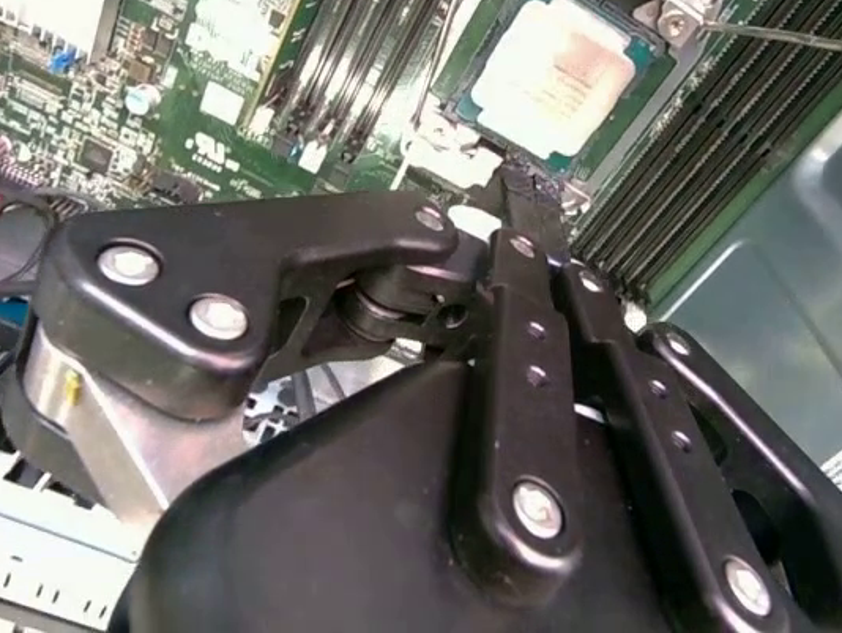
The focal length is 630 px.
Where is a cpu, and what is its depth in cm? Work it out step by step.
Position in the image: (573, 71)
Edge pixels: (511, 140), (595, 16)
Size in the image = sqrt((595 - 511)**2 + (140 - 16)**2) = 150 px
True size ~ 4.8 cm
Distance from the camera = focal length * true size / size in the image = 630 * 4.8 / 150 = 20.2 cm
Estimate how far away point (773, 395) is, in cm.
18.4
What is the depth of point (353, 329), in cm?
10.9
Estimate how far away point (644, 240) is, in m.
0.239
